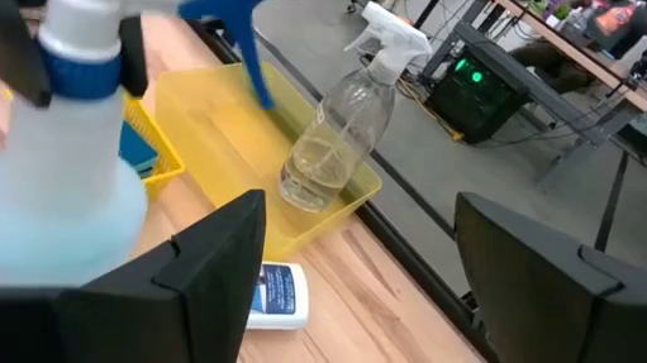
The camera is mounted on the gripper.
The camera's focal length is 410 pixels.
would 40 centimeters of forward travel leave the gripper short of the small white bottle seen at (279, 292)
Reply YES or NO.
NO
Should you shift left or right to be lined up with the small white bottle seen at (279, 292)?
left
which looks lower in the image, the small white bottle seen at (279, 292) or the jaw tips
the small white bottle seen at (279, 292)
